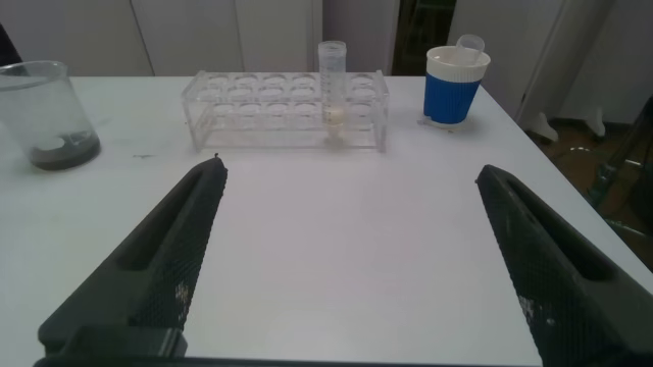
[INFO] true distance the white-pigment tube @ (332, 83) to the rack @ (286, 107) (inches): 2.4
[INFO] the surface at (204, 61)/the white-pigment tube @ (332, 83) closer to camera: white-pigment tube @ (332, 83)
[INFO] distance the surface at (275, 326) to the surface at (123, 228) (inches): 7.2
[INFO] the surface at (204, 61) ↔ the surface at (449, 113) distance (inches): 47.5
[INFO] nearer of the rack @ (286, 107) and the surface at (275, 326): surface at (275, 326)
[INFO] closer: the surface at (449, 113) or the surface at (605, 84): surface at (449, 113)
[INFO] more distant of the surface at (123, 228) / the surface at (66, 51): surface at (66, 51)
